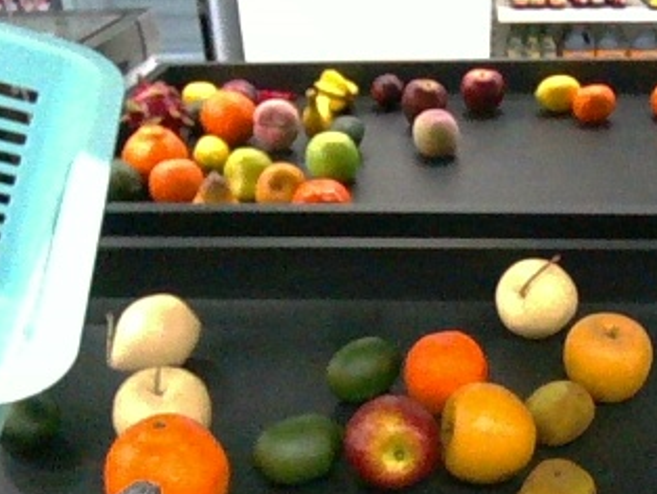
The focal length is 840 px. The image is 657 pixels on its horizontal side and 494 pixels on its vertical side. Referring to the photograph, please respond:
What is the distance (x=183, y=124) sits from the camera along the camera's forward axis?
150.4 centimetres

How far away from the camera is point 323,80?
164.6cm

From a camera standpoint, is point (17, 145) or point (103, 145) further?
point (17, 145)

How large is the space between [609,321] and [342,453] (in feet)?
0.974

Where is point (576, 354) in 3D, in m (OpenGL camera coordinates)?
(0.243, -0.105, -0.792)

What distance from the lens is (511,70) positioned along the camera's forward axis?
1.718 metres

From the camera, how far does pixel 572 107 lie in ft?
5.198

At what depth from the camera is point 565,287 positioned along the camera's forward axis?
89.0cm

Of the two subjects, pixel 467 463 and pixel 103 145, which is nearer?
pixel 103 145

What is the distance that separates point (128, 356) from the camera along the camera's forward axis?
2.799 feet

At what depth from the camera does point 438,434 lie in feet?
2.302

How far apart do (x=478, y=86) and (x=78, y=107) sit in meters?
1.147

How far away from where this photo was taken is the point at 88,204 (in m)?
0.480

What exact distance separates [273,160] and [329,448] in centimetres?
78.7

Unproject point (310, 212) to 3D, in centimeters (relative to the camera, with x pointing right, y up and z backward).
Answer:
(-2.0, 4.2, -108.4)

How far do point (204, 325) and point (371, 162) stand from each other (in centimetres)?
53.3

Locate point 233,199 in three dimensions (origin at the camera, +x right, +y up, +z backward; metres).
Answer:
(-0.135, 0.066, -1.261)

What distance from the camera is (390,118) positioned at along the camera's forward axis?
1.624 meters

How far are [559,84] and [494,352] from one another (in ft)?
2.825

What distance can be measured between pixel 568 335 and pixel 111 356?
1.509ft

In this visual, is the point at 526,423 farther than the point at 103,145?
Yes
